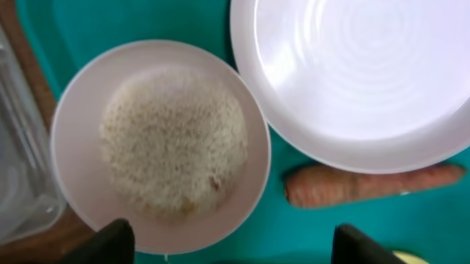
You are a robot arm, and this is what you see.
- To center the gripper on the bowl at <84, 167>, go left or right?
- left
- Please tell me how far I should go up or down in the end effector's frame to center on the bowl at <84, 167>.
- down 3.4 cm
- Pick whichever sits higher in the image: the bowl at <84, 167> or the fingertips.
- the bowl at <84, 167>
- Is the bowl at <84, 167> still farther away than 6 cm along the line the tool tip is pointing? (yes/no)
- yes
